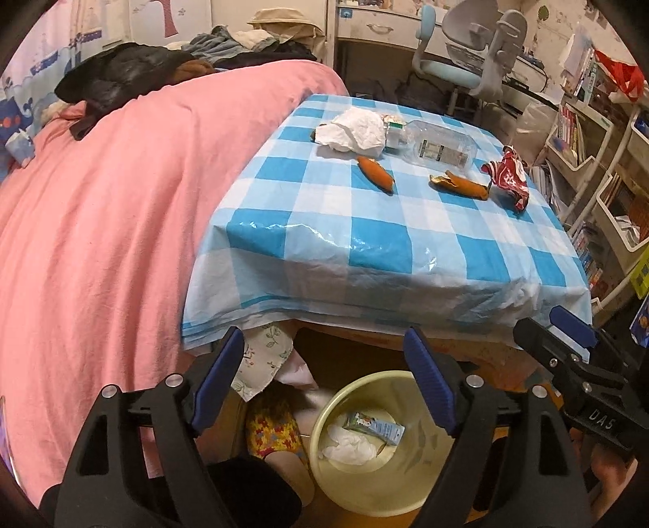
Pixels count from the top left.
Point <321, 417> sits 27.0 cm from the camera.
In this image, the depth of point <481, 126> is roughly 104.9 cm.
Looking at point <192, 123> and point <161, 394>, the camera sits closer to point <161, 394>.
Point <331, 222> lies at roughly 22.4 cm from the camera.
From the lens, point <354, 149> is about 30.6 cm away.
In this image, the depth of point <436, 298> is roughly 21.8 cm.
